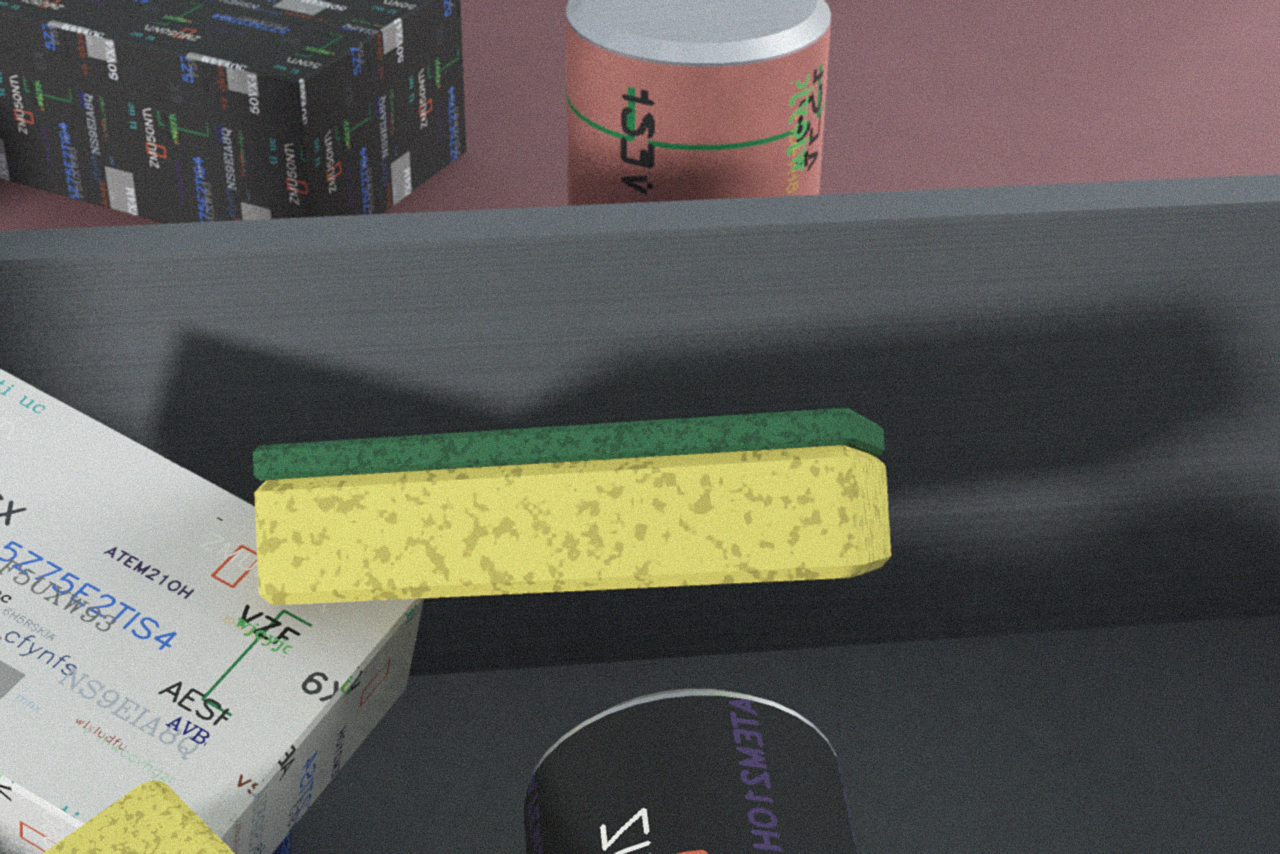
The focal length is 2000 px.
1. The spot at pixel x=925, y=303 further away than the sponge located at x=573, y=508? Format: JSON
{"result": true}
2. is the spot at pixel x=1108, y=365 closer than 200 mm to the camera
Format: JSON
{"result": false}
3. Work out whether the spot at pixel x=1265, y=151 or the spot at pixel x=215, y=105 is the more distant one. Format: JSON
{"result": "spot at pixel x=1265, y=151"}
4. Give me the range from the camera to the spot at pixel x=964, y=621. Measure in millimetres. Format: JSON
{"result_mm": 489}
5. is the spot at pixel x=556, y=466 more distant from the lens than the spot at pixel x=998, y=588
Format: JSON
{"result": false}
